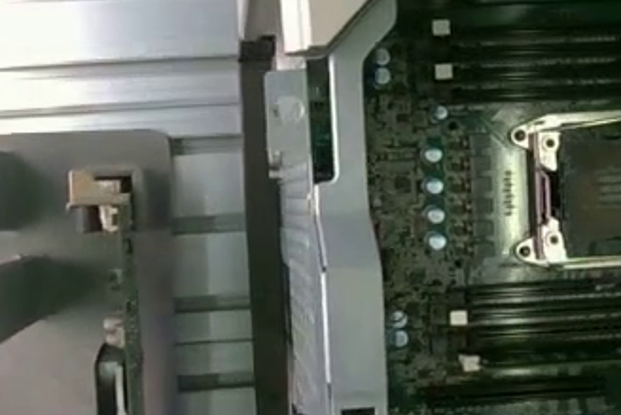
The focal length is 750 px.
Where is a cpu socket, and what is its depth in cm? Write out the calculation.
Location: (614, 175)
Edge pixels: (607, 112), (613, 266)
Size in the image = sqrt((613 - 607)**2 + (266 - 112)**2) = 154 px
Real size ~ 7.4 cm
Distance = focal length * real size / size in the image = 750 * 7.4 / 154 = 36.0 cm
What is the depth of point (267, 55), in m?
0.340
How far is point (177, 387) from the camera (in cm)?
37.2
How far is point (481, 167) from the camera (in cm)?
35.2
